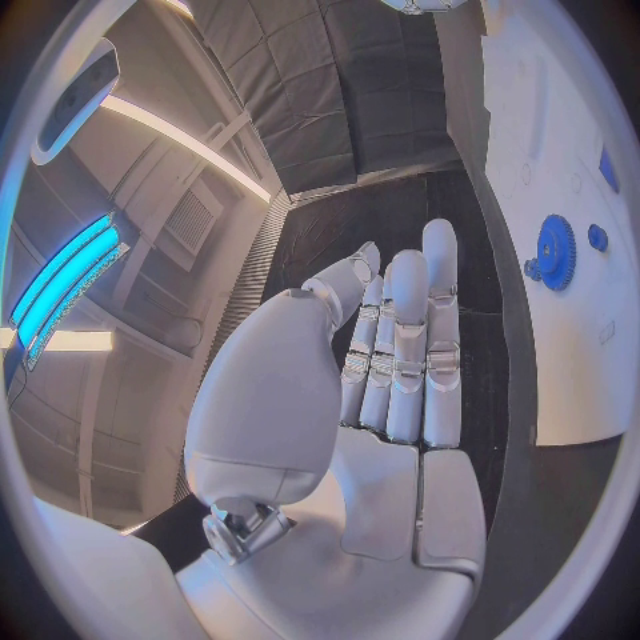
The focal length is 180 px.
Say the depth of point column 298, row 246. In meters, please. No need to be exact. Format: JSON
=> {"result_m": 1.15}
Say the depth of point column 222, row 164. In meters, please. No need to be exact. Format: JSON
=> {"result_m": 1.14}
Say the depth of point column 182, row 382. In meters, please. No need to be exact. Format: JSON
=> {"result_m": 1.19}
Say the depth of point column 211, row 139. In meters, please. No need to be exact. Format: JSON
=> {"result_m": 1.23}
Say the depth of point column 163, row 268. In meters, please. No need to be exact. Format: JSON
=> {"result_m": 1.24}
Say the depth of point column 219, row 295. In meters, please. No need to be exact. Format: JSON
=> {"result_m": 1.44}
